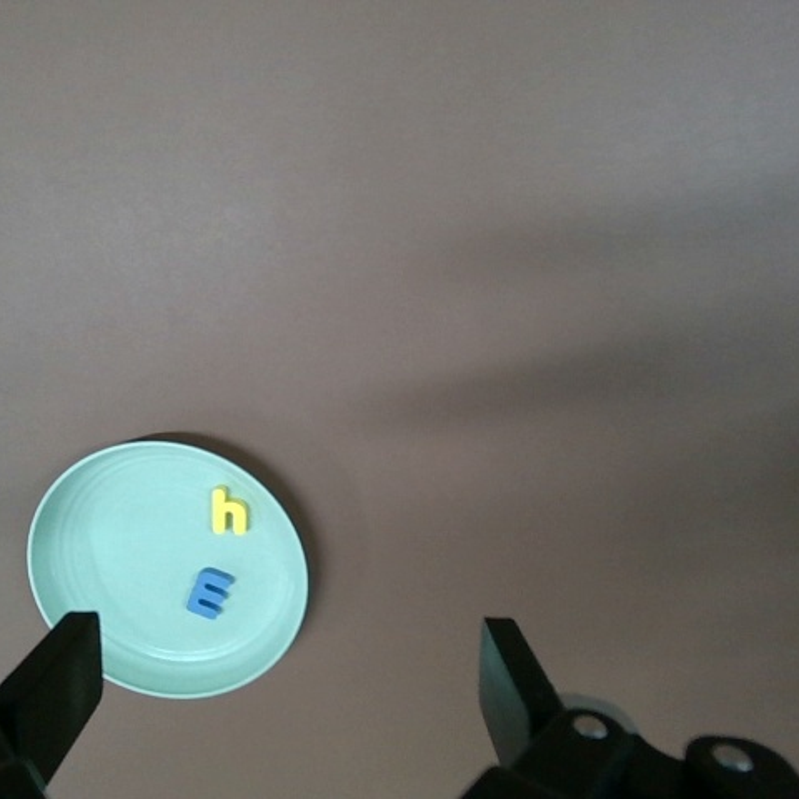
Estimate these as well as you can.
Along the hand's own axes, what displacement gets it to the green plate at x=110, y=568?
15.5 cm left, 8.5 cm down and 30.5 cm forward
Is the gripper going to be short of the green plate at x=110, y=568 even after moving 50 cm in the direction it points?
no
